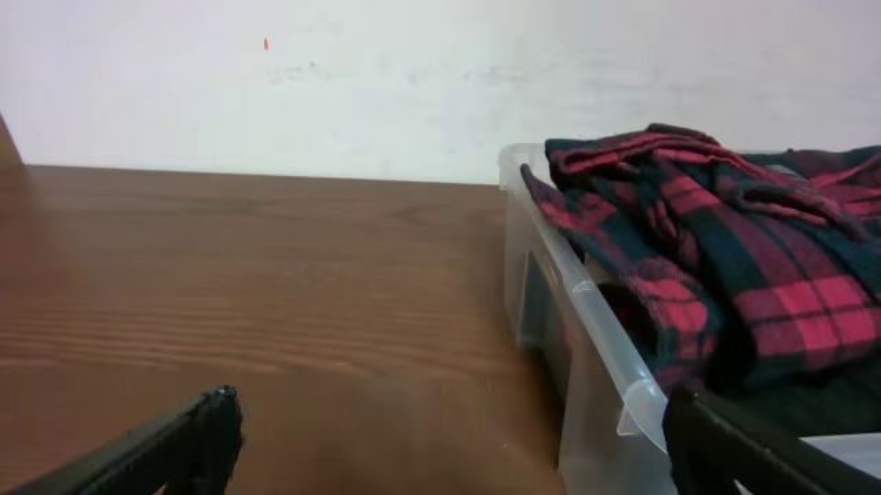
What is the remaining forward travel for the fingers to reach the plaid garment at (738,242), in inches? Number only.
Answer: 4.3
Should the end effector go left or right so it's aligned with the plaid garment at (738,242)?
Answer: right
